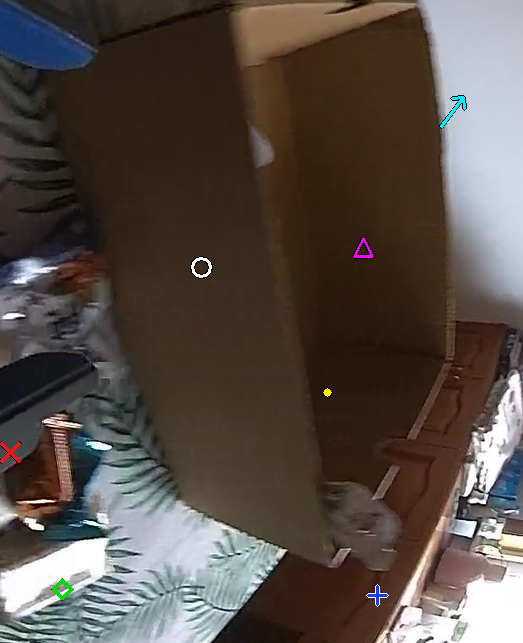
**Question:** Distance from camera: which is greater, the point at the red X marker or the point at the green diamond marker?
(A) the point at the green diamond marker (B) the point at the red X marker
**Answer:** (A) the point at the green diamond marker

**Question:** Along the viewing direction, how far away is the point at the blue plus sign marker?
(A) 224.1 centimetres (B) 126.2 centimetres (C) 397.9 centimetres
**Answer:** (B) 126.2 centimetres

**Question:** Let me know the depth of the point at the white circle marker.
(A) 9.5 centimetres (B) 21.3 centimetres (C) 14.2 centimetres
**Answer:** (B) 21.3 centimetres

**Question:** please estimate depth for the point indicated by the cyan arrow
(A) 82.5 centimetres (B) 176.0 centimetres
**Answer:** (B) 176.0 centimetres

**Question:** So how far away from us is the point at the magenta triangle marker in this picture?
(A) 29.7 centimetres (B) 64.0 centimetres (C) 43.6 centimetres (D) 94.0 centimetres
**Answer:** (C) 43.6 centimetres

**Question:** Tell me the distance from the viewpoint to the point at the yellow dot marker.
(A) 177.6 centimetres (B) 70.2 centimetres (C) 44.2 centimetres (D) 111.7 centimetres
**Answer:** (C) 44.2 centimetres

